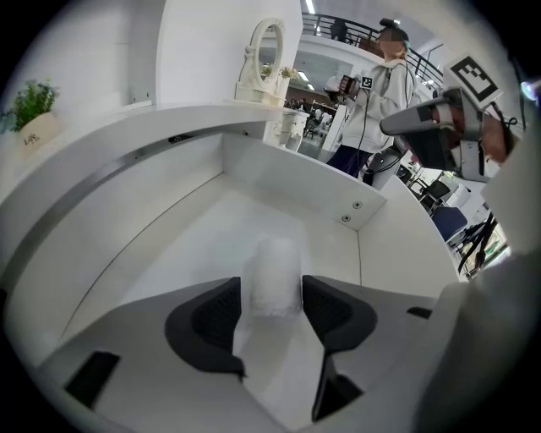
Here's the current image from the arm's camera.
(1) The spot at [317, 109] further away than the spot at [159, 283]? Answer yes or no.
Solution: yes
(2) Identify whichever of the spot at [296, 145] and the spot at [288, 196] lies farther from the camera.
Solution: the spot at [296, 145]
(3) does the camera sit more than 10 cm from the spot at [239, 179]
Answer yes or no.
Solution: yes
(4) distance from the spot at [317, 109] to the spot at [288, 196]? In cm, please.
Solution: 457.5 cm
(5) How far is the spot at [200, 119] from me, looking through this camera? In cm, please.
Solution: 6.7 cm
